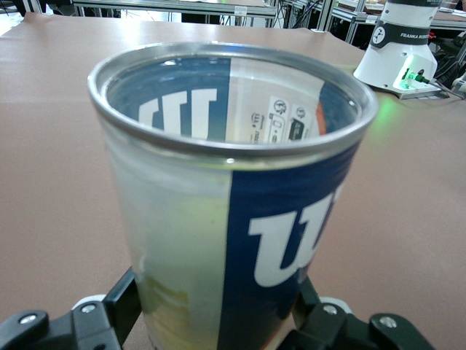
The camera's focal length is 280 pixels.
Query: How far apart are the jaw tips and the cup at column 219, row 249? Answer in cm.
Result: 8.5
